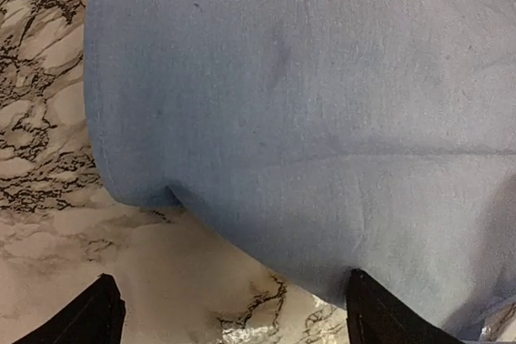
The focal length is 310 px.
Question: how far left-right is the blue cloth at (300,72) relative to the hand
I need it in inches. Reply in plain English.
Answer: That's 1 inch to the right.

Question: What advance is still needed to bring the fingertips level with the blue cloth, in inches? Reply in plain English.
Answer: Around 2 inches forward.

